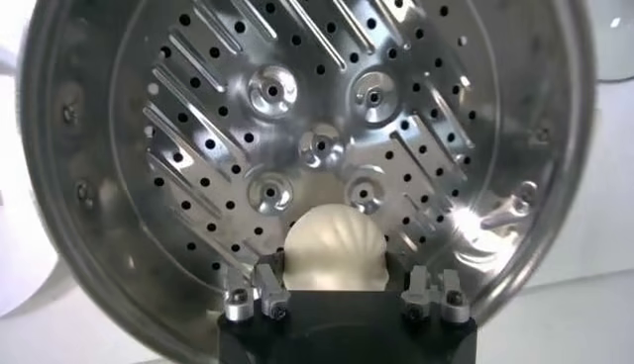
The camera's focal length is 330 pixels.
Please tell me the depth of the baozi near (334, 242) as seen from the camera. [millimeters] 218
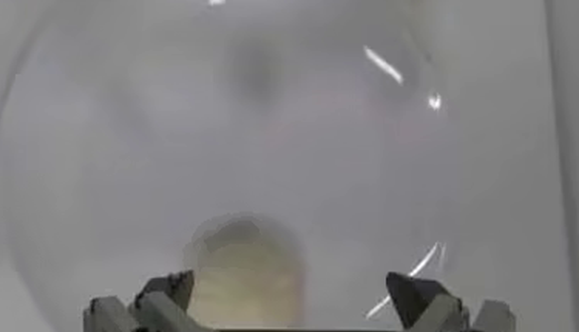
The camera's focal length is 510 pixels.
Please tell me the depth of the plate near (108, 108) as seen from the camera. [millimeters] 348
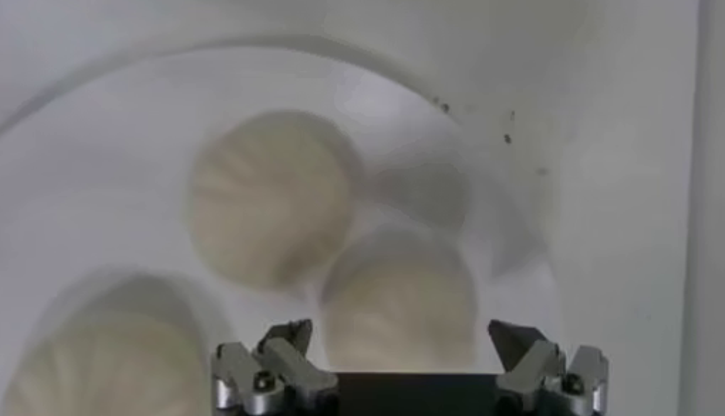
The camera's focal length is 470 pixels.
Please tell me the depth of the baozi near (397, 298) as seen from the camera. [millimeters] 254
